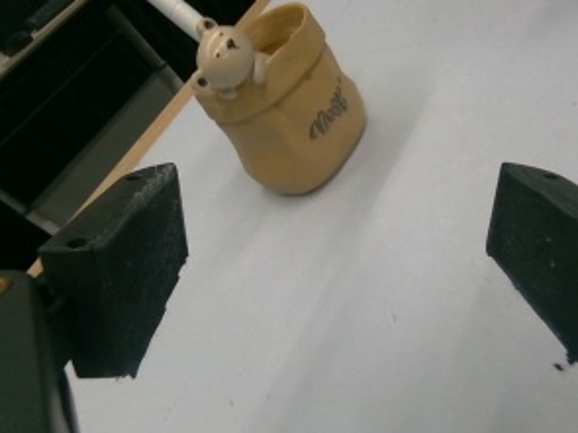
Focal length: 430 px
1. Which object has the greater depth, the holder at x=292, y=120 or the surface at x=71, y=259?
holder at x=292, y=120
2. How far back from the lens is the surface at x=400, y=406, in millimetres? Leave out the unit.
151
3. Compute the depth of the surface at x=551, y=269 in camera coordinates. Use millimetres. Leave out the unit.
82
4. Can you tell how much farther the camera is from the surface at x=138, y=53 than from the surface at x=208, y=185, in millimetres? Leave out the unit.
1355
5. Estimate how far the holder at x=292, y=120 lies from the surface at x=71, y=259 in the physical scene. Use millimetres. Leave out the unit.
164
